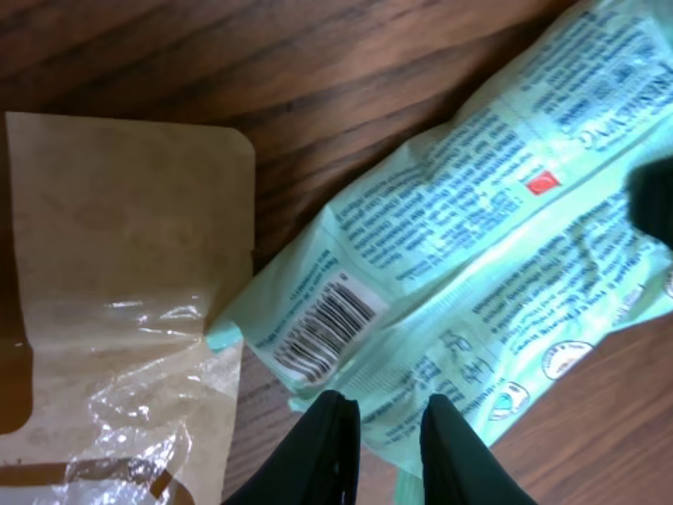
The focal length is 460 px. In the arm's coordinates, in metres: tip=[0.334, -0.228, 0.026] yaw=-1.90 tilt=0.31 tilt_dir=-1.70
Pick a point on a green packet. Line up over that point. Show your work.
Green packet: at (471, 265)
Where the gripper would land: (363, 376)
Offset right in the image ~ 0.024 m
Offset up in the image ~ 0.027 m
Image right, in the arm's axes = (cos(yaw), sin(yaw)) = (cos(-1.90), sin(-1.90)) = (-0.323, -0.946)
Image up, in the arm's axes = (-sin(yaw), cos(yaw)) = (0.946, -0.323)
Move = offset right * image right + offset up * image up = 0.024 * (-0.323, -0.946) + 0.027 * (0.946, -0.323) = (0.018, -0.031) m
Goal = tip + move = (0.334, -0.228) + (0.018, -0.031) = (0.352, -0.259) m
Distance to move = sqrt(0.018**2 + (-0.031)**2) = 0.036 m
Lined up before the move (within 0.02 m)? 0.036 >= 0.02, so no
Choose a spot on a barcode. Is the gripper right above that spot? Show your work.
Barcode: at (341, 314)
Where the gripper would land: (363, 376)
Offset right in the image ~ -0.003 m
Offset up in the image ~ 0.015 m
Image right, in the arm's axes = (cos(yaw), sin(yaw)) = (cos(-1.90), sin(-1.90)) = (-0.323, -0.946)
Image up, in the arm's axes = (-sin(yaw), cos(yaw)) = (0.946, -0.323)
Move = offset right * image right + offset up * image up = -0.003 * (-0.323, -0.946) + 0.015 * (0.946, -0.323) = (0.015, -0.002) m
Goal = tip + move = (0.334, -0.228) + (0.015, -0.002) = (0.349, -0.230) m
Distance to move = sqrt(0.015**2 + (-0.002)**2) = 0.015 m
Lined up (within 0.02 m)? 0.015 < 0.02, so yes
